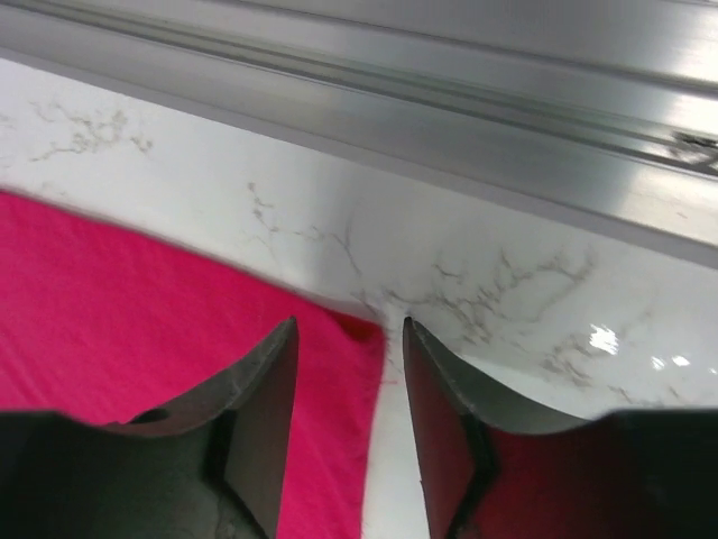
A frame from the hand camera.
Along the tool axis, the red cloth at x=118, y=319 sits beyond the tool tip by 5.1 cm.
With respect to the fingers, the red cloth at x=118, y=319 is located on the left.
